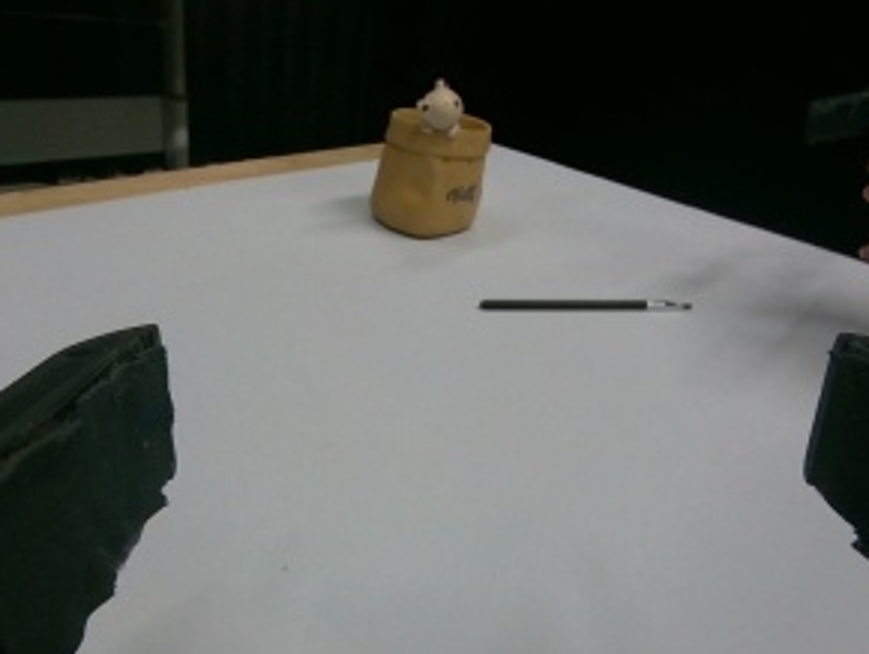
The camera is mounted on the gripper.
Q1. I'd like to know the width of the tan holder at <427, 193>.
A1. 76 millimetres.

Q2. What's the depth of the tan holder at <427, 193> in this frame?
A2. 456 millimetres.

